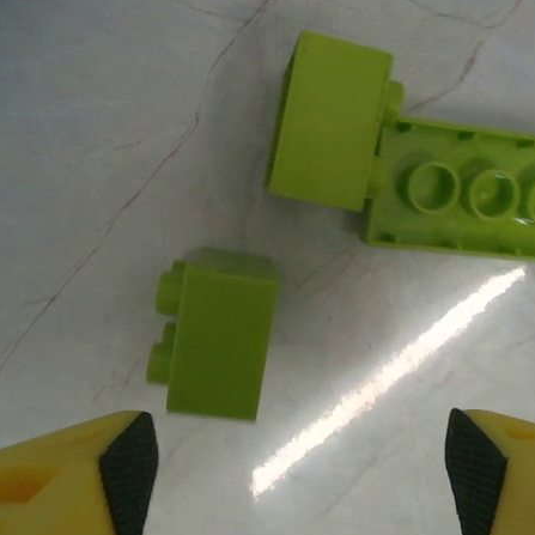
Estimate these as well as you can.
(1) Can you tell me the distance from the gripper's fingers to the long brick at pixel (490, 199)?
Solution: about 0.076 meters
(2) Is it an upward or downward move in the gripper's image to point at the small brick at pixel (220, 342)?
Solution: up
(3) Lateral offset, tool tip to the small brick at pixel (220, 342)?
Solution: left by 0.016 meters
(4) How far is it, along the gripper's heading, from the fingertips to the small brick at pixel (220, 342)?
Solution: about 0.010 meters
